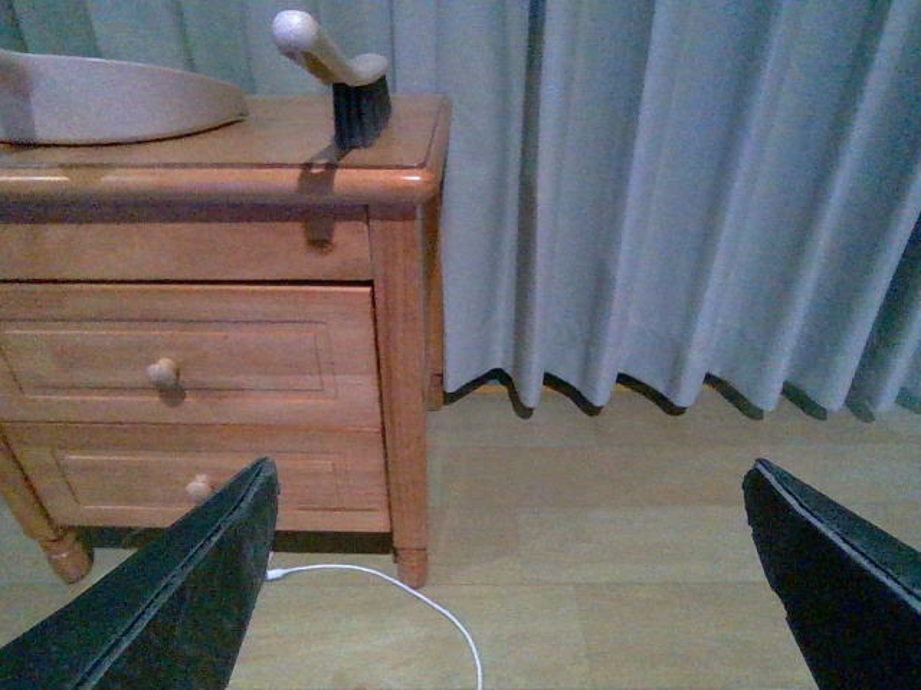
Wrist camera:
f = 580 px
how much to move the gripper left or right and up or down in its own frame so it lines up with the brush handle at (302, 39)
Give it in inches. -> left 3.9 inches, then up 2.4 inches
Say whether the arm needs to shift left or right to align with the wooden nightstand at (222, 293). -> left
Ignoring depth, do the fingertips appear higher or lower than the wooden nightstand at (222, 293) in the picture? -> lower
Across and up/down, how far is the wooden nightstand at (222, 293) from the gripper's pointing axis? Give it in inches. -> left 8.0 inches, then down 4.9 inches
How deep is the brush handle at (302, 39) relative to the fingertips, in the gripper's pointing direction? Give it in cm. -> 29.6 centimeters
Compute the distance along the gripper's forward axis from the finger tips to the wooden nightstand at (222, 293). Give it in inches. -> 13.8 inches
